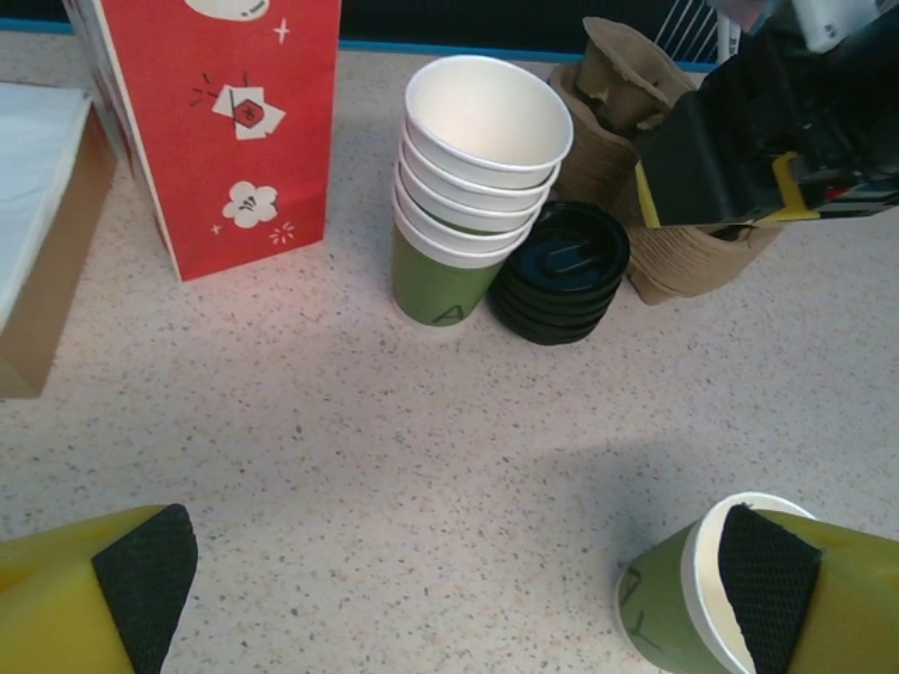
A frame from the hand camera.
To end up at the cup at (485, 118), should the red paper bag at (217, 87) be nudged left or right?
Right.
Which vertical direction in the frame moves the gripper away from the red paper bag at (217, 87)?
Down.
